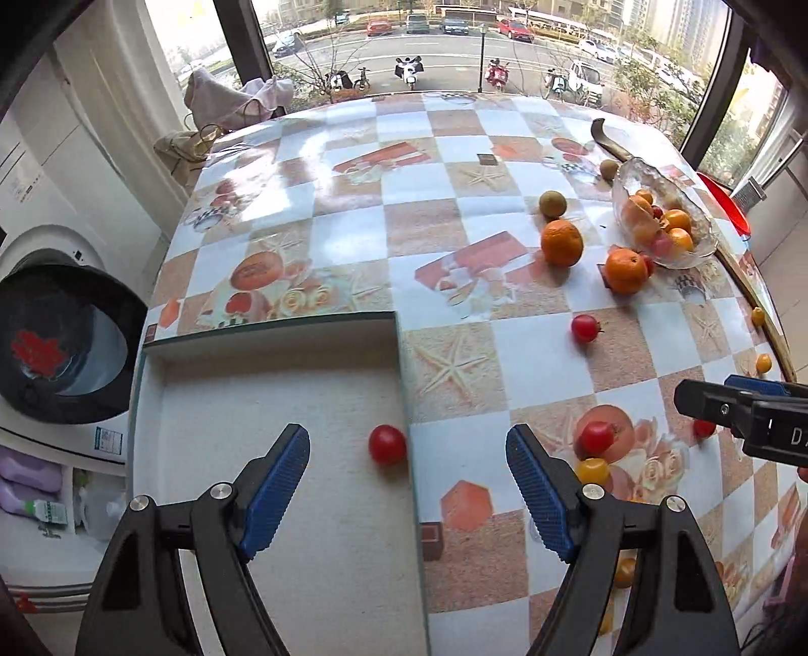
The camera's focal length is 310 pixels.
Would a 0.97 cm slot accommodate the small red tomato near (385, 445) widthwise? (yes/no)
no
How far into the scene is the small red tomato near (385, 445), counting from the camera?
16.6 cm
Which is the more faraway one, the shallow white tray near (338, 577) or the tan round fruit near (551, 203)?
the tan round fruit
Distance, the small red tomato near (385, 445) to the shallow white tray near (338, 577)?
9.3 cm
